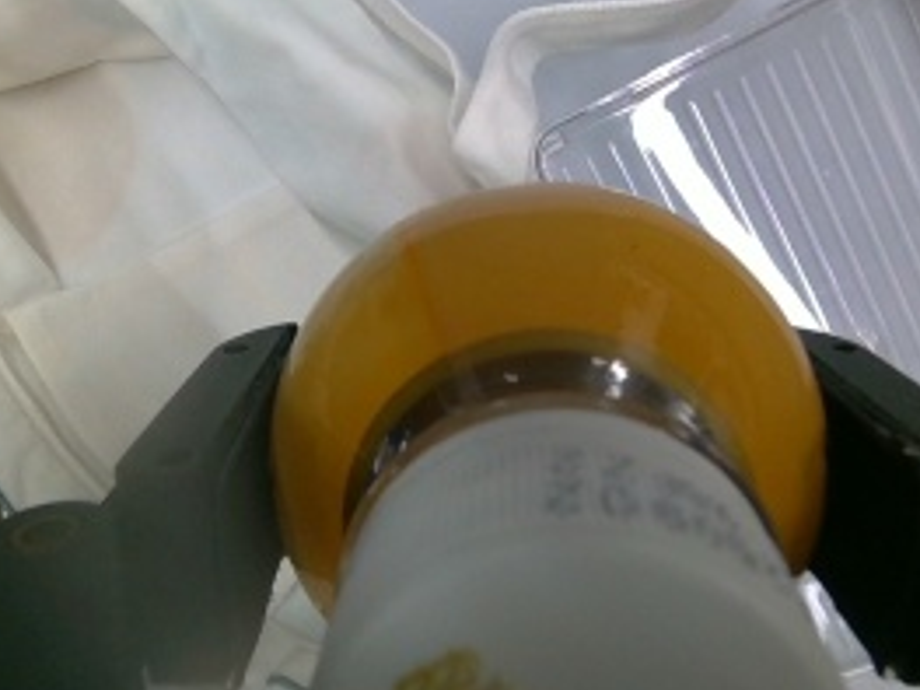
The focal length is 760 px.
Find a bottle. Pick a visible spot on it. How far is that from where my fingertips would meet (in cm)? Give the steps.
Where the fingertips would meet: pixel (520, 373), depth ≈ 11.2 cm
Bottle: pixel (547, 429), depth ≈ 6.4 cm
Ahead = object depth - fingertip depth = 6.4 - 11.2 = -4.8 cm
Right of the fingertips ≈ -0.2 cm
Down from the fingertips ≈ 0.2 cm
Distance = √(ahead² + right² + down²) = √((-4.8)² + (-0.2)² + 0.2²) = 4.8 cm
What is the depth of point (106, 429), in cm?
28.6
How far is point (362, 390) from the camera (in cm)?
7.9
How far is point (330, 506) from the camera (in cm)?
8.1
